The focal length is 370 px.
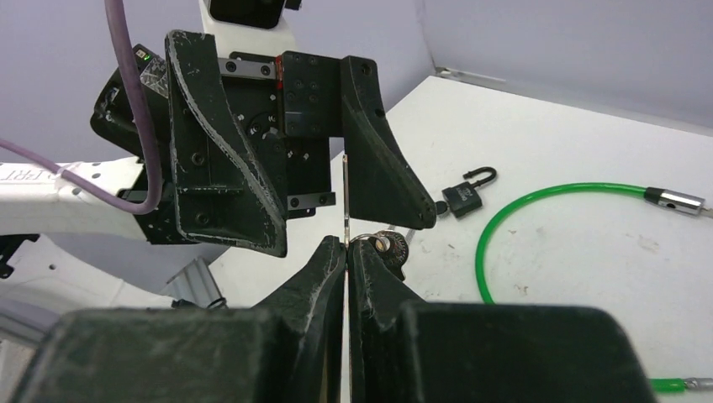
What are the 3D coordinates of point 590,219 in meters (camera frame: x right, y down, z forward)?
(0.329, 0.026, 0.502)

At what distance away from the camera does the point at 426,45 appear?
0.921 meters

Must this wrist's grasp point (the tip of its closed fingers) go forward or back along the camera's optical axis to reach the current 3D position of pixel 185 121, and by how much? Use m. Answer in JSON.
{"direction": "forward", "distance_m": 0.027}

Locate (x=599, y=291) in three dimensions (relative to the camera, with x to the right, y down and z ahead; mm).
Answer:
(298, 110, 439)

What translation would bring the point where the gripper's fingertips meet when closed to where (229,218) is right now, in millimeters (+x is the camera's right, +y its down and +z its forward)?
(-54, -10, 18)

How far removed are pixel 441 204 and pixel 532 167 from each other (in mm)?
163

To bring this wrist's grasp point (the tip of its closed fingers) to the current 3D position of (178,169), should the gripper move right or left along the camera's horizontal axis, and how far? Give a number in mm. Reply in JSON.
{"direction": "left", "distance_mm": 80}

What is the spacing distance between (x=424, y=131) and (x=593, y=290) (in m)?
0.453

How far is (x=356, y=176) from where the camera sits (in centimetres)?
21.6

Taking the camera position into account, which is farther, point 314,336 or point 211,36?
point 211,36

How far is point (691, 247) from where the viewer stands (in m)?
0.428

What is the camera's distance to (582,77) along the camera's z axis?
0.645 metres

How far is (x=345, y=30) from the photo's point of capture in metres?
0.789

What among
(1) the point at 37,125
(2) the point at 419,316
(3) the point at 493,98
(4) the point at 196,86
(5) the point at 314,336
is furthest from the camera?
(3) the point at 493,98

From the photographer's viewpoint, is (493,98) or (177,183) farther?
(493,98)

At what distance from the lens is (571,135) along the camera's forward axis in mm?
611

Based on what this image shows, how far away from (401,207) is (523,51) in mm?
675

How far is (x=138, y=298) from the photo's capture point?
1.545ft

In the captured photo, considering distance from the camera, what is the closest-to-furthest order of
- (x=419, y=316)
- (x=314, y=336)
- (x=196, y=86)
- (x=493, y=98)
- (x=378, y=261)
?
(x=419, y=316) → (x=314, y=336) → (x=378, y=261) → (x=196, y=86) → (x=493, y=98)

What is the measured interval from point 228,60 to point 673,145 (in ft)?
2.045

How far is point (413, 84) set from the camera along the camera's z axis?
3.114 ft

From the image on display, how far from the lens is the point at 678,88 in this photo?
53.5cm

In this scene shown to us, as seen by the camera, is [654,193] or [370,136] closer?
[370,136]

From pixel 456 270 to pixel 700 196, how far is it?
12.68 inches

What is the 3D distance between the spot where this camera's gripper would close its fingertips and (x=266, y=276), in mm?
584

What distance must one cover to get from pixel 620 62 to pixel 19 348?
45.03 inches

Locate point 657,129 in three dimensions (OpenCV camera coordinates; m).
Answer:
(0.463, -0.108, 0.548)
